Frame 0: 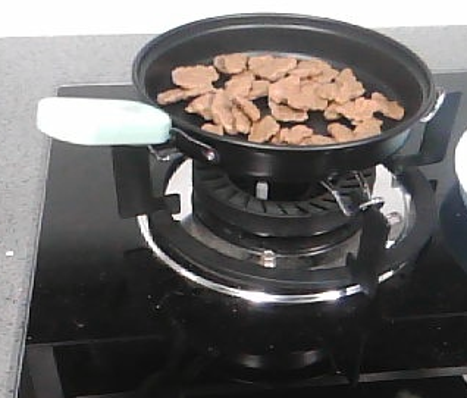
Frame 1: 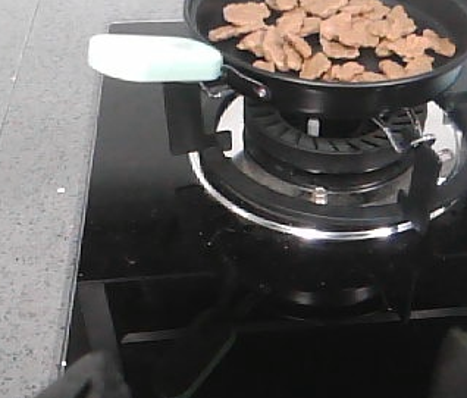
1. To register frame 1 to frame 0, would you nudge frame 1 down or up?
Down
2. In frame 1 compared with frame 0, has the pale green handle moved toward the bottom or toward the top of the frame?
Toward the top
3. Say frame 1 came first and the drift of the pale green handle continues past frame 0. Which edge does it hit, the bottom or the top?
The bottom
